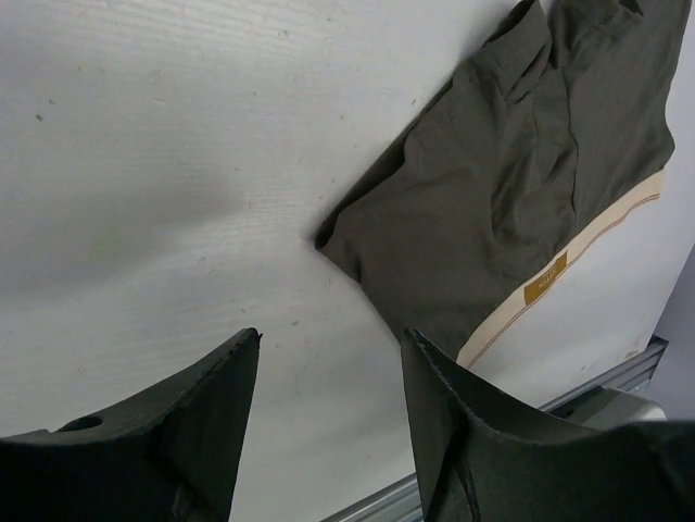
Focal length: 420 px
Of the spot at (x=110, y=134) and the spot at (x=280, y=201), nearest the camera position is the spot at (x=110, y=134).
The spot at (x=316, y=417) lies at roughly 27.5cm from the camera.
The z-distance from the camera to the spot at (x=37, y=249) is 15.2cm.
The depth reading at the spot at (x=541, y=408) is 49.1cm.
